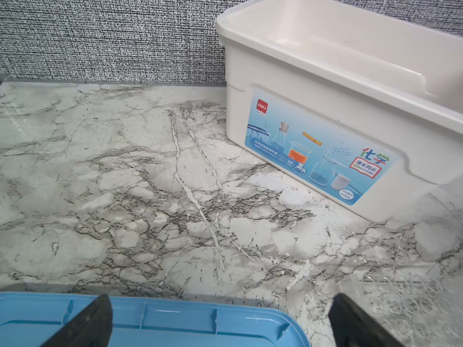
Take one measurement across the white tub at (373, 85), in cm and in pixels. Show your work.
True size ~ 26.9 cm
Edge pixels: (338, 202), (392, 18)
Size in the image = sqrt((392 - 338)**2 + (202 - 18)**2) = 192 px
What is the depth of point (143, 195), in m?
0.315
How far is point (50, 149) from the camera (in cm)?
35.1
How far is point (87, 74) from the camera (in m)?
0.497
